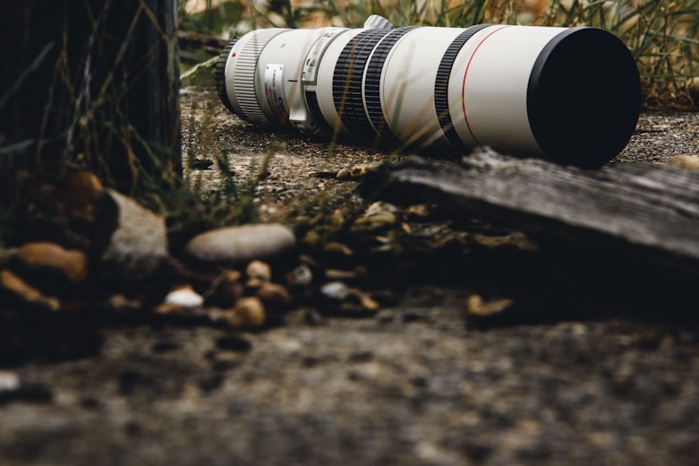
Question: Range to the round rock located at <242, 243>? (Unit: metres)
Answer: 0.783

Question: Range to the lens barrel located at <440, 88>? (Unit: metres)
Answer: 0.958

Question: Range to the focus ring located at <446, 84>? (Unit: metres)
Answer: 0.956

Question: Tell me the width of the lens barrel located at <440, 88> in the real world. (Unit: metres)
Answer: 0.084

Question: how big is the round rock located at <242, 243> lengthwise
(Unit: metres)
Answer: 0.062

Question: Longest visible extent of the lens barrel located at <440, 88>? (Unit: metres)
Answer: 0.294

Question: Along whichever side is longest, how long is the focus ring located at <446, 84>? (Unit: metres)
Answer: 0.075

